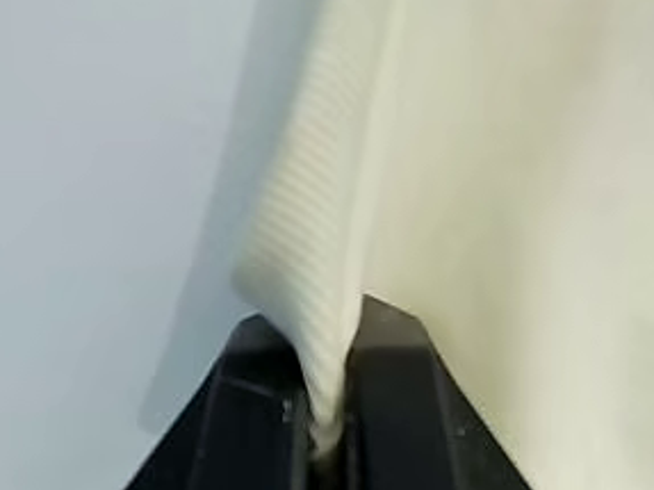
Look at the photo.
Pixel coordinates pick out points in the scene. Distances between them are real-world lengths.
Query: What's the distance between the spot at pixel (133, 329) and the spot at pixel (513, 90)? A rough figure will do.
Result: 6 centimeters.
Query: Determine whether the spot at pixel (133, 329) is positioned at a distance of less than 4 centimeters from the camera. Answer yes or no.
Result: No.
Query: how far is it the spot at pixel (500, 279) to the spot at pixel (643, 147)
A rough figure will do.
Result: 3 centimeters.
